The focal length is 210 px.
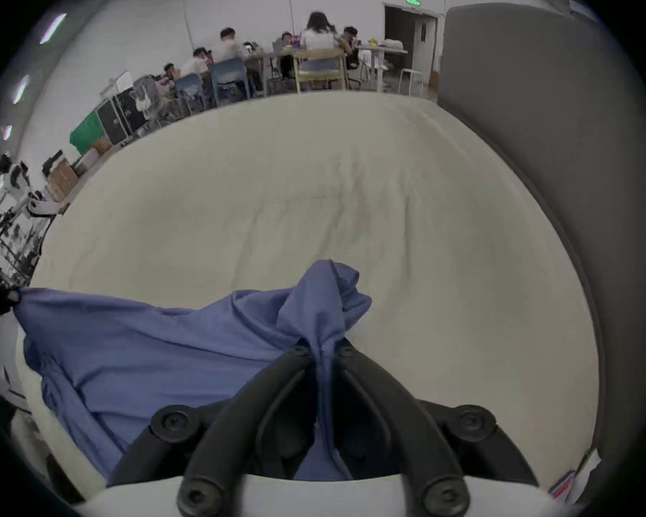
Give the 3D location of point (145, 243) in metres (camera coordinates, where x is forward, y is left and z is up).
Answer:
(0.269, 0.307, 0.024)

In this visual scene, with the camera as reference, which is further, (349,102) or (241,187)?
(349,102)

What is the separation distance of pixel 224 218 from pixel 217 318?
18.6cm

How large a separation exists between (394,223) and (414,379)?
189 millimetres

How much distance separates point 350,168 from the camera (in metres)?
0.333

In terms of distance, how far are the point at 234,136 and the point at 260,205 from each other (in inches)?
13.15

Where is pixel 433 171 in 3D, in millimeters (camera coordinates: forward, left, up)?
(325, -205, 160)

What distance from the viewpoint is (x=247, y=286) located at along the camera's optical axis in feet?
0.726

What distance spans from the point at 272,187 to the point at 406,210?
211mm

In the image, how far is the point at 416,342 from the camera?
0.586ft

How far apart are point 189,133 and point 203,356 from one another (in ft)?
2.589

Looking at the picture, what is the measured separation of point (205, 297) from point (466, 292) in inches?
12.02

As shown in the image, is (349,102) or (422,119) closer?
(422,119)

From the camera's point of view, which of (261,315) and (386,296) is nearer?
(261,315)

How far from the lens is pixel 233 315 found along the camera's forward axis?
5.69 inches

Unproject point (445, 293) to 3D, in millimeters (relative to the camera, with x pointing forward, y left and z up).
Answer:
(203, -138, -39)

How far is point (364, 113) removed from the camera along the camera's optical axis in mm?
506

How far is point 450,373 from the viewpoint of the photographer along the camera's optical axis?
156mm

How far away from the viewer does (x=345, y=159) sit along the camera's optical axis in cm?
35.0

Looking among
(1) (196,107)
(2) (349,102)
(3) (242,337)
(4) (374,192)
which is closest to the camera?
(3) (242,337)

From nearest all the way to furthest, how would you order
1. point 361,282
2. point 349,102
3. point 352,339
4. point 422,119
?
point 352,339, point 361,282, point 422,119, point 349,102

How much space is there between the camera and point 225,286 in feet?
0.730

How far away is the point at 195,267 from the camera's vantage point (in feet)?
0.784
